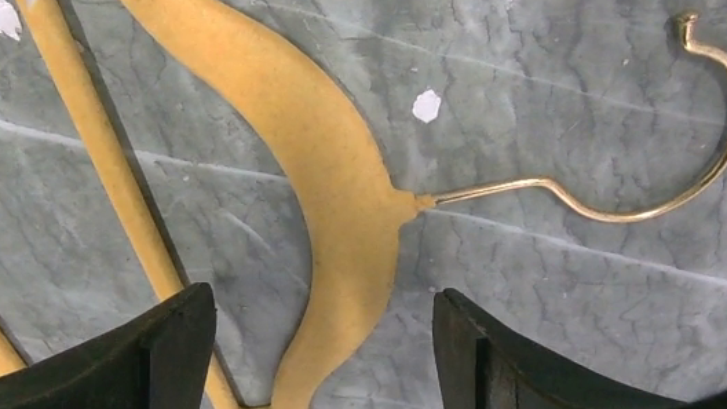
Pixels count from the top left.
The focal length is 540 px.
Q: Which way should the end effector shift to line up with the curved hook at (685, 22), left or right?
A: right
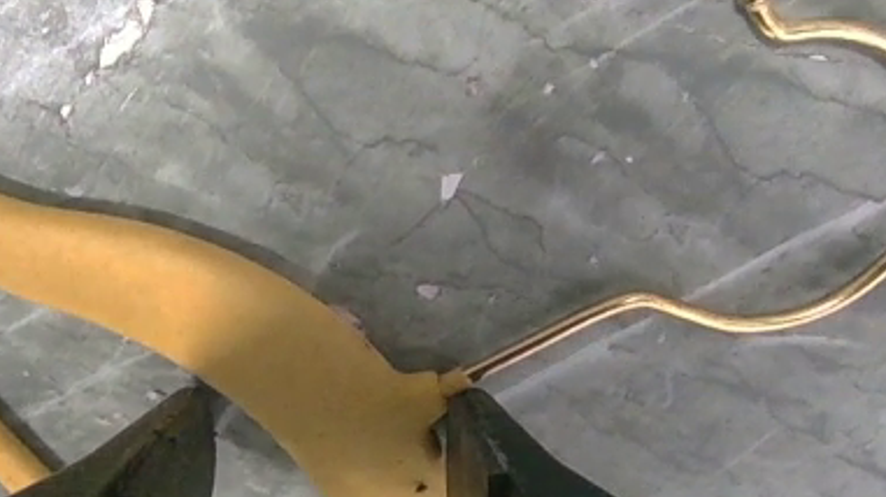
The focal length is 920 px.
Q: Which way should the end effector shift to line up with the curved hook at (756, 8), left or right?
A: right
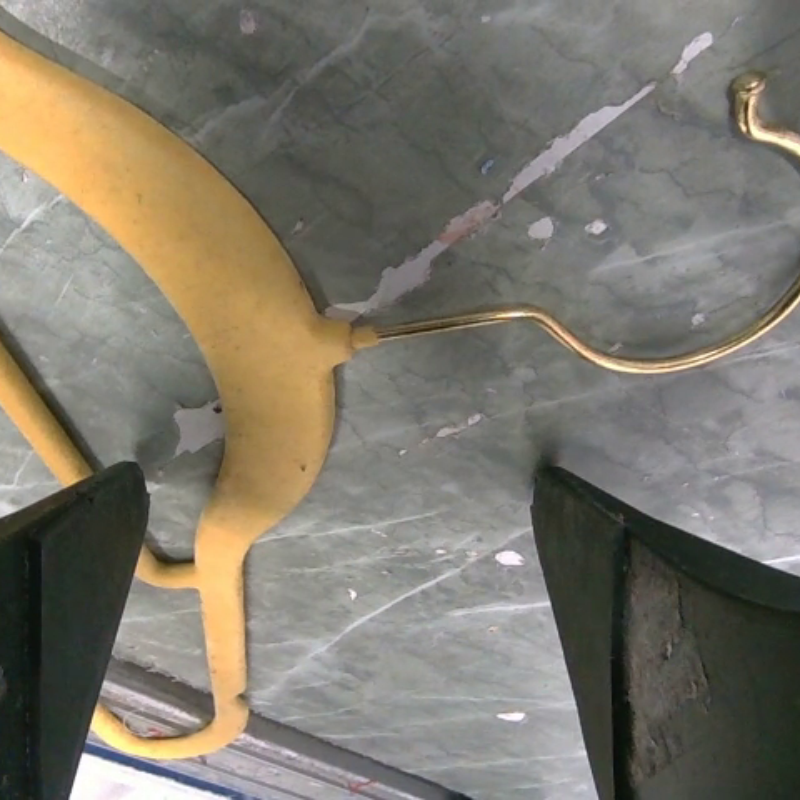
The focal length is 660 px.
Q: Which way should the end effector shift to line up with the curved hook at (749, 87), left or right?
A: right
